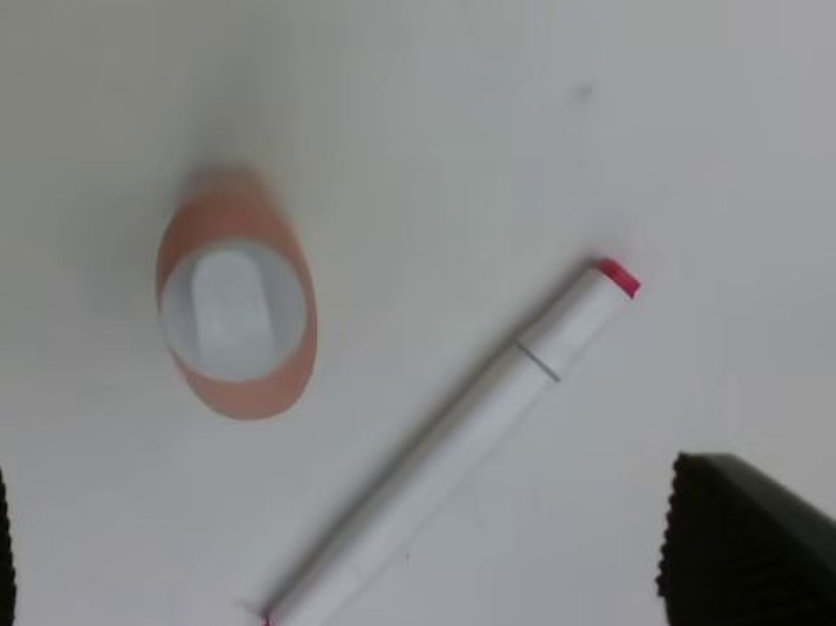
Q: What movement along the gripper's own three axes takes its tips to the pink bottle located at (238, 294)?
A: Left 1.4 cm, up 0.1 cm, forward 5.4 cm.
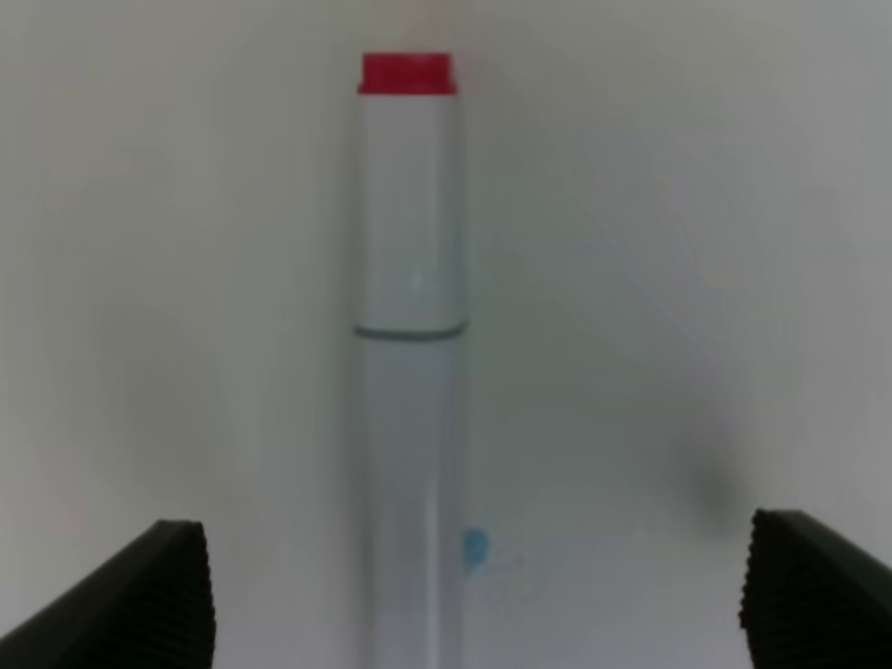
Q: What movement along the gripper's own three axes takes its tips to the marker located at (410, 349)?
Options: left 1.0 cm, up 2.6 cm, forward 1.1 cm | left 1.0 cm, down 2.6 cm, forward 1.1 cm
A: left 1.0 cm, up 2.6 cm, forward 1.1 cm
